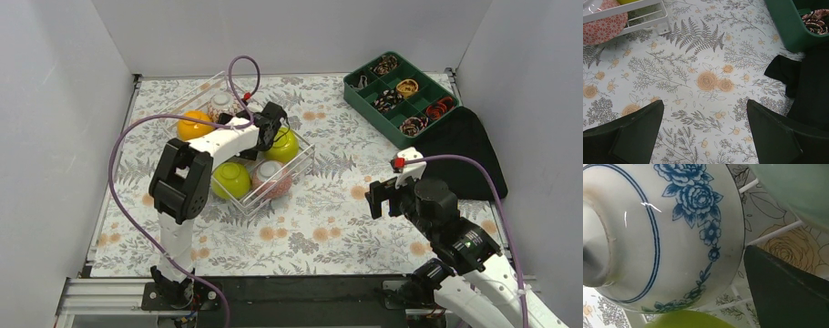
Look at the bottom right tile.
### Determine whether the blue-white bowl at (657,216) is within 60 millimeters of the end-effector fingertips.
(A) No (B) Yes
B

